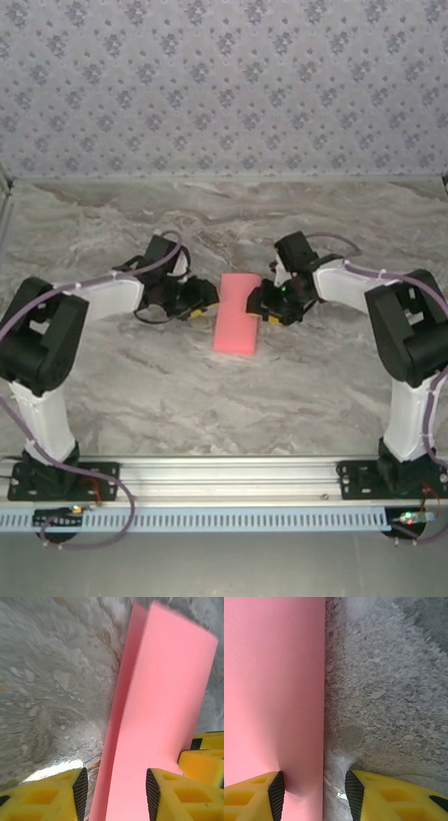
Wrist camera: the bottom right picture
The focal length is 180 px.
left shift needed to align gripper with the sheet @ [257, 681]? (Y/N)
Y
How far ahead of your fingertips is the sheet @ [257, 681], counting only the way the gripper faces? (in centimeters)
2.5 cm
